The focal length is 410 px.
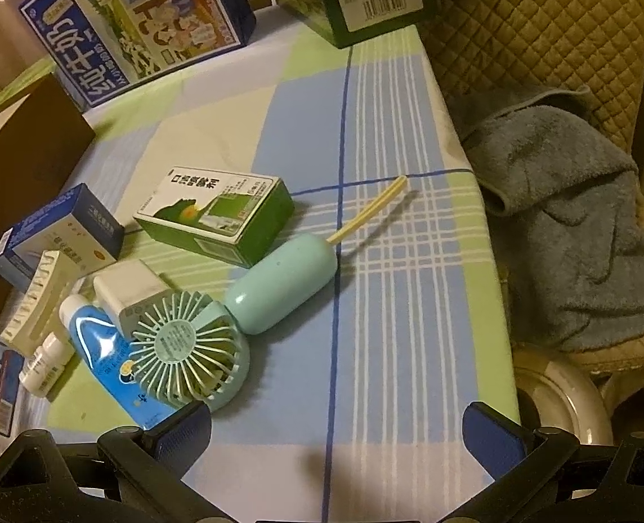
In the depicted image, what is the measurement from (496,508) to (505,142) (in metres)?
0.539

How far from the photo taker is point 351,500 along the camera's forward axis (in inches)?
6.90

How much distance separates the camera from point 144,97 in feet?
1.715

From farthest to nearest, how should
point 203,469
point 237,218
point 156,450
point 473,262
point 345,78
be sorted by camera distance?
point 345,78 > point 237,218 > point 473,262 > point 203,469 > point 156,450

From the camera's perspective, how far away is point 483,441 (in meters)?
0.107

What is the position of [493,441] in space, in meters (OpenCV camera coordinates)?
(0.047, 0.048, 0.101)

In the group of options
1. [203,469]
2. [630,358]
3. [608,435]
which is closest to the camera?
[203,469]

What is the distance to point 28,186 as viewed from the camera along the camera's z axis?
0.405m

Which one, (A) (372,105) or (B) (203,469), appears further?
(A) (372,105)

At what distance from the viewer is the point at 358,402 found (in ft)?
0.671

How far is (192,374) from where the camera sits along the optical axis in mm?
206

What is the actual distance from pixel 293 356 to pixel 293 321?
0.022 meters

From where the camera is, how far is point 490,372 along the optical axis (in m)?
0.193

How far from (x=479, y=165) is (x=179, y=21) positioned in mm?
442

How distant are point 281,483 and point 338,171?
0.217 meters

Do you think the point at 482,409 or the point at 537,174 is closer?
the point at 482,409

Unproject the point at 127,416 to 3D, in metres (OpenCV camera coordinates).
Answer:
(-0.128, 0.097, 0.240)

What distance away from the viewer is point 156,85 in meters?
0.533

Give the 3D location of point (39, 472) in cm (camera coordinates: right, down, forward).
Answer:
(-6.1, 4.3, 6.6)

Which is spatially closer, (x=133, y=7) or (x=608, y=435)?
(x=608, y=435)

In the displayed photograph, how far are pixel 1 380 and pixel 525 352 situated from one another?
0.458 metres

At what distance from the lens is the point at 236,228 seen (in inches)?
10.31

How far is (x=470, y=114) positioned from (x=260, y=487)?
585 millimetres
